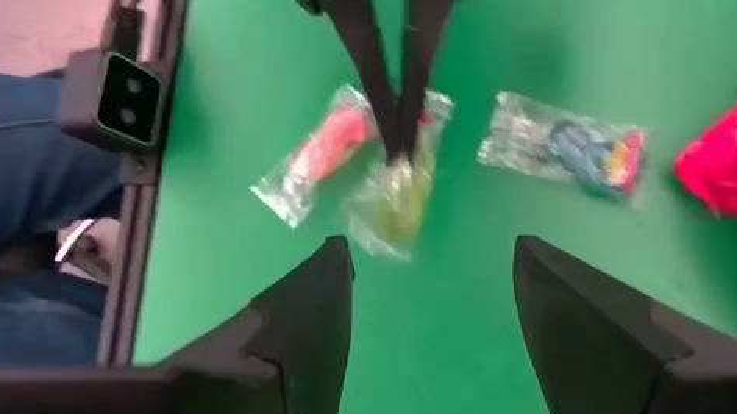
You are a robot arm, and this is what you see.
Input: Estimate how far from the lens pixel (528, 202) is. [centimeters] Return JSON.
Output: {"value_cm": 24.0}
Input: What's the camera depth reading for pixel (281, 69)? [centimeters] Return JSON.
Output: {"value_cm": 29.1}
Input: Pixel (327, 21) or pixel (675, 27), farther from camera? Return JSON.
Output: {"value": "pixel (327, 21)"}
Input: Measure pixel (675, 27) to pixel (528, 202), straight line. [centimeters] Return JSON.
Output: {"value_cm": 11.3}
Input: Quick sanity check: pixel (437, 180) more than 50cm out from the camera? Return JSON.
Output: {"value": false}
